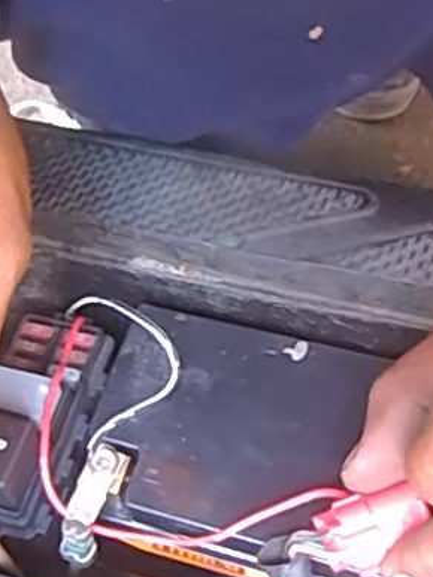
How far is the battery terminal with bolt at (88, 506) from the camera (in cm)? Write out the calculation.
Edges: (112, 446), (70, 566)
Physical size ≈ 3.7 cm
Size in pixels = √((112 − 70)² + (566 − 446)²) = 127 px
Focal length ≈ 840 px
Distance = focal length × physical size / size in pixels = 840 × 3.7 / 127 = 24.5 cm
